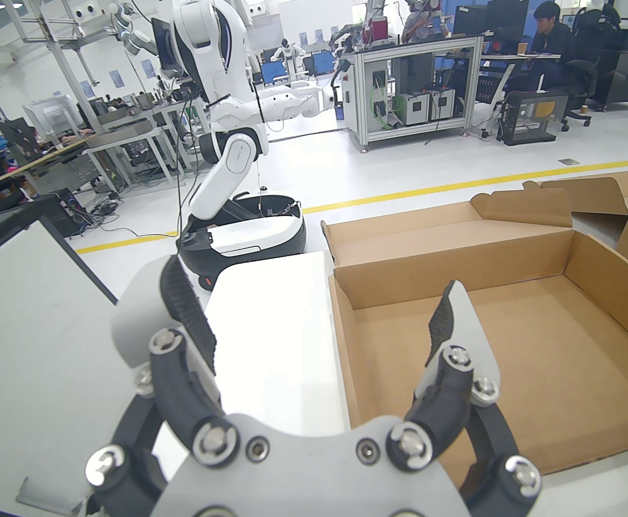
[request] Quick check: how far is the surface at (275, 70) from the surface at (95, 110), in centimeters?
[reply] Roughly 272 centimeters
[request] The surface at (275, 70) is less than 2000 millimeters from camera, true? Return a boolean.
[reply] False
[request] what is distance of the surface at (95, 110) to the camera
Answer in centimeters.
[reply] Roughly 310 centimeters
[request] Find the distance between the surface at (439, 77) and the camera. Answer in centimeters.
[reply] Roughly 329 centimeters
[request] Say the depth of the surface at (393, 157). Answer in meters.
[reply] Roughly 2.62 meters
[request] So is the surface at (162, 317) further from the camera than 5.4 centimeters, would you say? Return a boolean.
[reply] True
